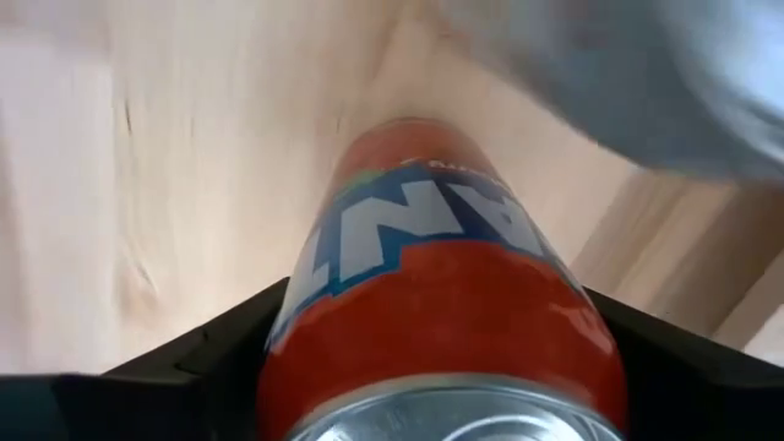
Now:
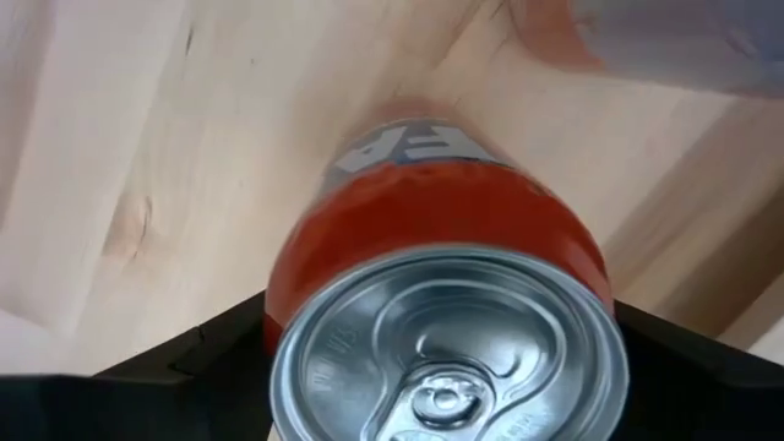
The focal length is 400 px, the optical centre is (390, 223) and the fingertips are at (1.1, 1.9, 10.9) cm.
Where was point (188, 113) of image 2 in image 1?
[149, 185]
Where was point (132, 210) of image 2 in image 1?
[132, 280]
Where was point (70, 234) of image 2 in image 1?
[85, 309]
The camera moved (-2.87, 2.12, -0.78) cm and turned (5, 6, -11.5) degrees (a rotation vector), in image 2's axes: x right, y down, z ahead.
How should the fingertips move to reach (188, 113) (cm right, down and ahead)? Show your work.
Same point in image 1: (149, 185)
Lens distortion: small
With the camera's turn undone = (149, 185) rotated by (-5, -6, 11.5) degrees = (101, 164)
Parallax in x = 101 - 188 = -87 px
Pixels from centre = 101 - 390 = -289 px
Depth = (focal length * move right - pixels from centre * move ahead) / parallax = (400 * (-2.87) - (-289) * (-0.78)) / (-87) = (-1148 - 225.42) / (-87) = -1373.42 / (-87) = 15.8 cm
Right of the camera = (x - centre x) * depth / focal length = (188 - 390) * 15.8 / 400 = -8.0 cm
Down from the camera = (y - centre y) * depth / focal length = (113 - 223) * 15.8 / 400 = -4.3 cm
Offset = (right, down, depth) - fingertips = (-8.0, -4.3, 15.8) - (1.1, 1.9, 10.9) = (-9.1, -6.2, 4.9) cm
Would closing now pinch that exact spot? no
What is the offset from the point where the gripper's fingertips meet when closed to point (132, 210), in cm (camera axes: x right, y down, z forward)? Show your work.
Same point in image 1: (132, 280)
Lens distortion: small
With the camera's turn undone = (132, 280) rotated by (-5, -6, 11.5) degrees = (54, 260)
Parallax in x = 54 - 132 = -78 px
Pixels from centre = 54 - 390 = -336 px
Depth = (focal length * move right - pixels from centre * move ahead) / parallax = (400 * (-2.87) - (-336) * (-0.78)) / (-78) = (-1148 - 262.08) / (-78) = -1410.08 / (-78) = 18.1 cm
Right of the camera = (x - centre x) * depth / focal length = (132 - 390) * 18.1 / 400 = -11.7 cm
Down from the camera = (y - centre y) * depth / focal length = (210 - 223) * 18.1 / 400 = -0.6 cm
Offset = (right, down, depth) - fingertips = (-11.7, -0.6, 18.1) - (1.1, 1.9, 10.9) = (-12.8, -2.5, 7.2) cm
Would closing now pinch that exact spot? no
